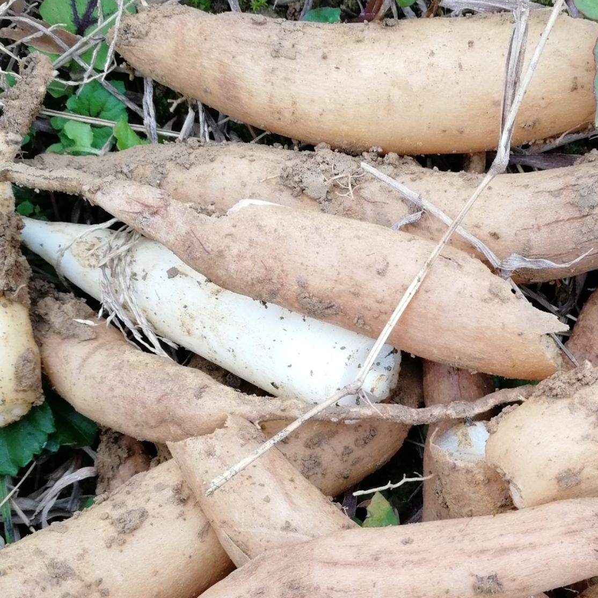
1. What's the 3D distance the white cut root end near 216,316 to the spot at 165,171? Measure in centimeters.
Taking depth into account, the white cut root end near 216,316 and the spot at 165,171 are 6.4 cm apart.
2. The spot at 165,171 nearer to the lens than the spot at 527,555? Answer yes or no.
no
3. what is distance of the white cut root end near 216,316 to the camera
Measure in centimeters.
The distance from the camera to the white cut root end near 216,316 comes out to 44.0 cm.
